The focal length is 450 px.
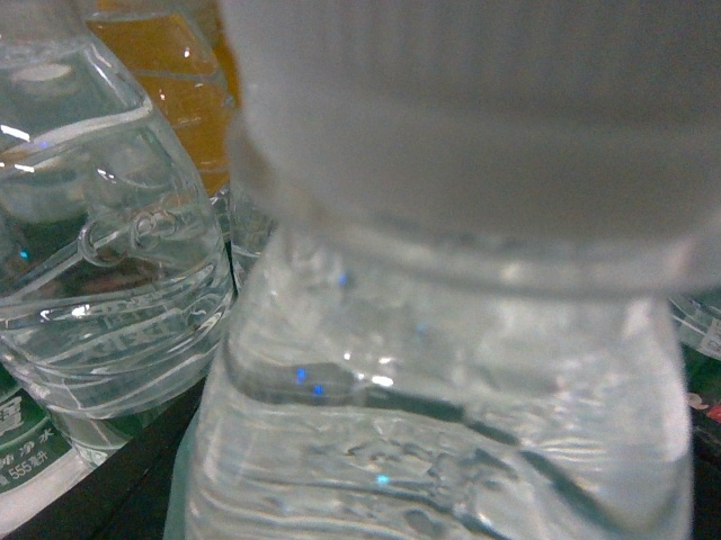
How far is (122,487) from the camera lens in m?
0.068

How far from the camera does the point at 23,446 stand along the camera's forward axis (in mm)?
149

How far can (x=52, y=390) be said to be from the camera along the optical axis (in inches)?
4.46

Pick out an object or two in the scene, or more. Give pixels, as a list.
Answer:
- clear plastic water bottle (452,371)

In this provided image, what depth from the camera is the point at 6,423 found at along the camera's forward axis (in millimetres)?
140

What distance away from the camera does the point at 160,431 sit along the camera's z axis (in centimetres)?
7.8

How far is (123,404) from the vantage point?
0.381ft

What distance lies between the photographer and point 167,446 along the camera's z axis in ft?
0.247
